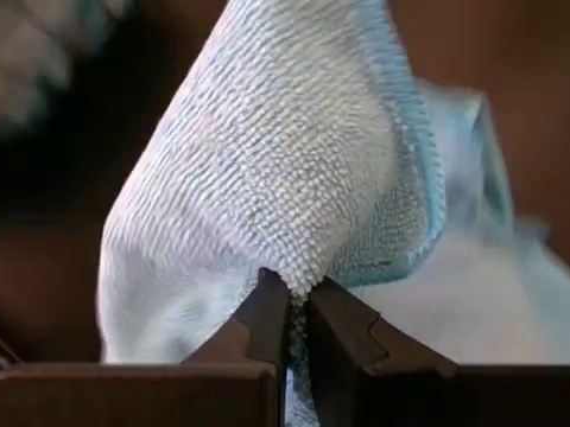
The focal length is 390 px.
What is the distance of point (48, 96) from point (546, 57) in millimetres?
284

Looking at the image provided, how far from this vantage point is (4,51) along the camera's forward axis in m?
0.178

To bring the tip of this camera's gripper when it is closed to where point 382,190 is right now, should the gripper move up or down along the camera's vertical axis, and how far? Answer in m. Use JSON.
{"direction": "up", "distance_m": 0.027}

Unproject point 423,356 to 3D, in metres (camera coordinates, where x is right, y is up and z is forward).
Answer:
(0.021, -0.022, 0.061)

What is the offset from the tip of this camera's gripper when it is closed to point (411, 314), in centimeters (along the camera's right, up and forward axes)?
(6.2, -3.2, 9.2)

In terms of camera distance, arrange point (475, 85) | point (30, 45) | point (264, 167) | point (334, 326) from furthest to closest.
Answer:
1. point (475, 85)
2. point (30, 45)
3. point (264, 167)
4. point (334, 326)

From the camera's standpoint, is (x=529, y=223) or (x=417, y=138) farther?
(x=529, y=223)

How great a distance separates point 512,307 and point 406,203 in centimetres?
13.6

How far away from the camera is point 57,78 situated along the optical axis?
0.215 m

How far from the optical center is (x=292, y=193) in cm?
9.6

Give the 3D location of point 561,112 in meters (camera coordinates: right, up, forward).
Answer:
(0.147, 0.054, 0.216)

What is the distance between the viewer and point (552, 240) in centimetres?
21.2

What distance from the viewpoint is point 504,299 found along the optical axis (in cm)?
20.9

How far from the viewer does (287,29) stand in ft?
0.313

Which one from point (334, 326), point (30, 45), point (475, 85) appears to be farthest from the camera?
point (475, 85)

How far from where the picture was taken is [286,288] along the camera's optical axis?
0.089 meters

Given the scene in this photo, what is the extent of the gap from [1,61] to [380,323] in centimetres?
21.4

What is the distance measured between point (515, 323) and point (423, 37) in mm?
163

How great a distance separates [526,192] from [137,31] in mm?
246

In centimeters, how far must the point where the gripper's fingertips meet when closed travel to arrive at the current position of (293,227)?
2.3

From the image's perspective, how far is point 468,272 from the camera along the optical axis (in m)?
0.211

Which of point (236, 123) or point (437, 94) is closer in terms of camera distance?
point (236, 123)

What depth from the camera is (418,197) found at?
0.115 metres

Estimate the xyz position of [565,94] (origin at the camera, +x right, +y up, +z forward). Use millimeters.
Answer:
(150, 64, 216)

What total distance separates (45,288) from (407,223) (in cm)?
22.6

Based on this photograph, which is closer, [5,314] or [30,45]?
[30,45]

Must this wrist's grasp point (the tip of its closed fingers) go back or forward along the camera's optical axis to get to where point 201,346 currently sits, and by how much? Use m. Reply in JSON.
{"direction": "back", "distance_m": 0.048}
